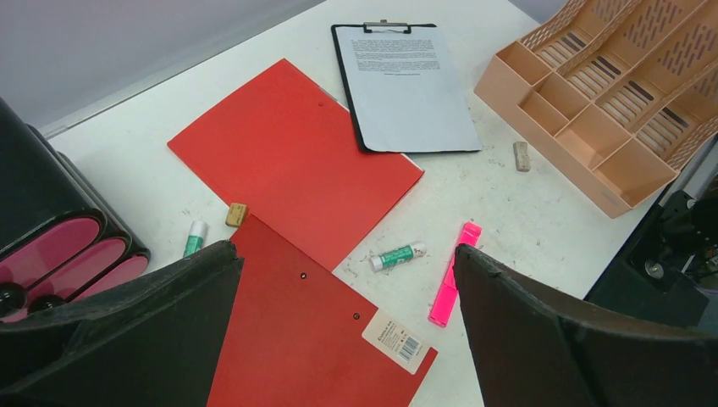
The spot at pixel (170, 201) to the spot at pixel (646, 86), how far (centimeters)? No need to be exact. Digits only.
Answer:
91
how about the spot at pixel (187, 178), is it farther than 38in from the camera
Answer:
No.
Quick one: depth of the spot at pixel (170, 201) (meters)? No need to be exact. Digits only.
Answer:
0.52
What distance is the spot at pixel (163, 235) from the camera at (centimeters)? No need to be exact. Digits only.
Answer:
50
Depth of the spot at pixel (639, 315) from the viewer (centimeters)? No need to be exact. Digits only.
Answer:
54
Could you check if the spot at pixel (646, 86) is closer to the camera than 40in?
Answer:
Yes.
